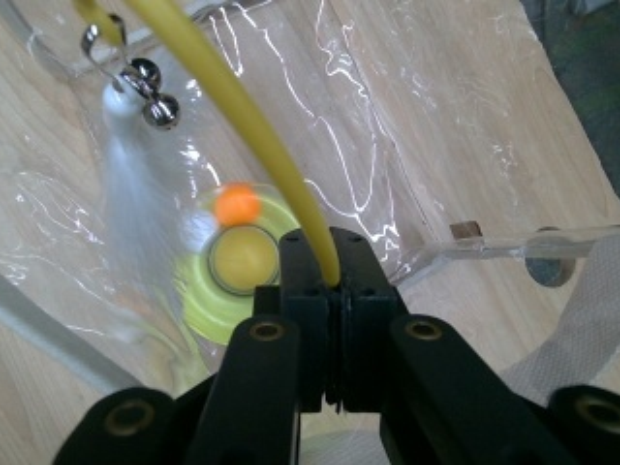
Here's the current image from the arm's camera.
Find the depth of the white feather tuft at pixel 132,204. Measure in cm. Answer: 27.7
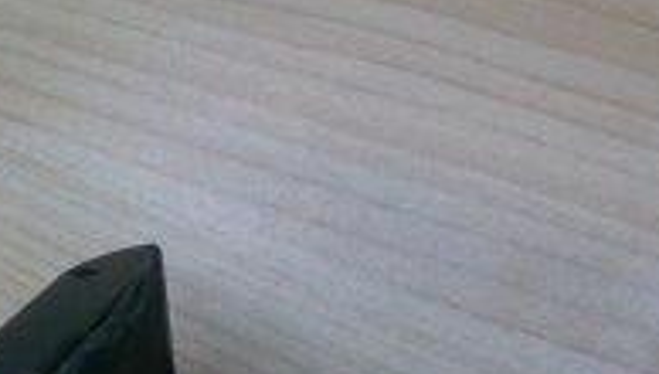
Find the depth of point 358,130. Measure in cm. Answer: 12.6
